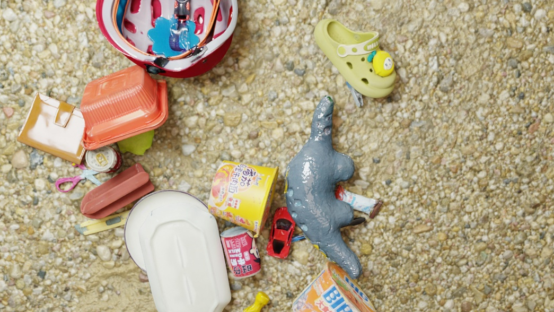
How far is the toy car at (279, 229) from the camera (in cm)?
99.7
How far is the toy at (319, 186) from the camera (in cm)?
94.8
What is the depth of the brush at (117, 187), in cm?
95.3
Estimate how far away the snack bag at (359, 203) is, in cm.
99.0
